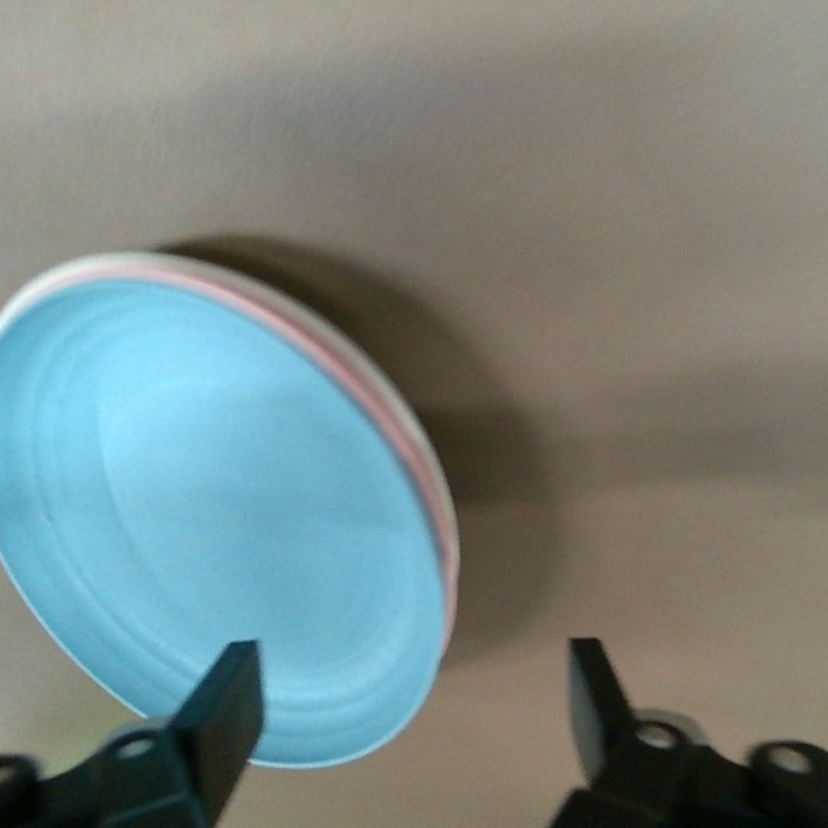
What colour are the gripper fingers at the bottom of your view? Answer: Black
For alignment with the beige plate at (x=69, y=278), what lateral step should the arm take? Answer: 10.9 centimetres to the left or so.
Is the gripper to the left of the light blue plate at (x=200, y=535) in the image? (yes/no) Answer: No.
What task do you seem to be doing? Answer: I seem to be stacking plates or picking them up from a stack.
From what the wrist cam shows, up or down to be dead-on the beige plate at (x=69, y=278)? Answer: Shift up.
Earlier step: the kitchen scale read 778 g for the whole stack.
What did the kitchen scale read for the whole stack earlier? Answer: The kitchen scale read 778 g for the whole stack.
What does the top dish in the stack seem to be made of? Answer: It seems to be made of plastic.
